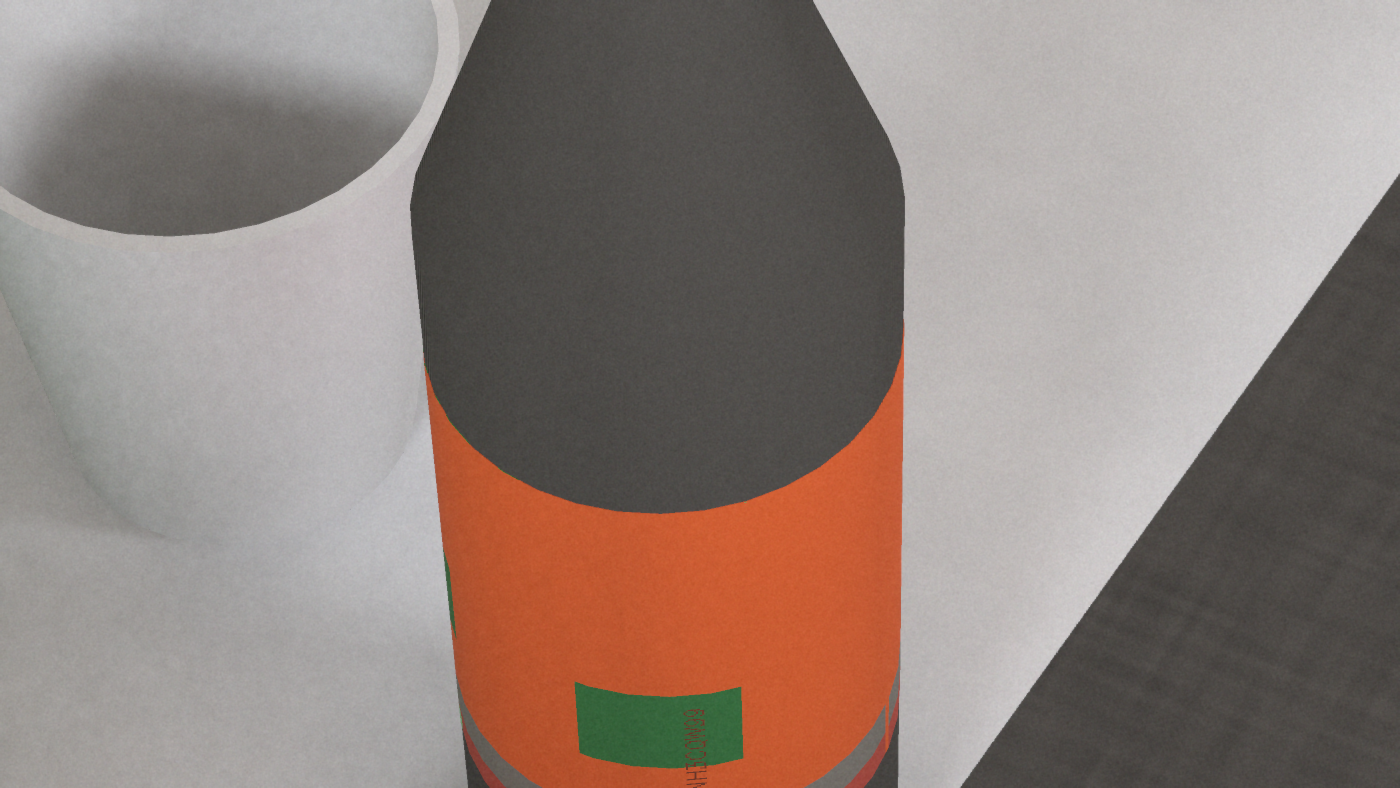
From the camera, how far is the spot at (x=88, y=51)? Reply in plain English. Looks like 0.730 m.
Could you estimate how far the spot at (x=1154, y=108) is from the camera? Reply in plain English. It's about 0.791 m away.
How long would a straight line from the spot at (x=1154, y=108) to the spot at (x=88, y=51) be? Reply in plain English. 0.176 m or so.
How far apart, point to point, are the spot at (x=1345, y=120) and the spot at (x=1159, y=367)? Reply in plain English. That's roughly 0.061 m.
